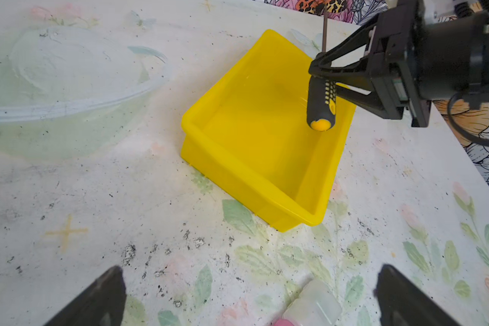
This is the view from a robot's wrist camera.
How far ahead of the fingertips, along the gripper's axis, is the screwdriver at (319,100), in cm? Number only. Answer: 17.3
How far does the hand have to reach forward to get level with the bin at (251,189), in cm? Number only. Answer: 14.5
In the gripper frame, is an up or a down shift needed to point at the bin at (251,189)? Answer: down
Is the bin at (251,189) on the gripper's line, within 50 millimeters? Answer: no
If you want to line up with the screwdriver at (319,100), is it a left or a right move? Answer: right
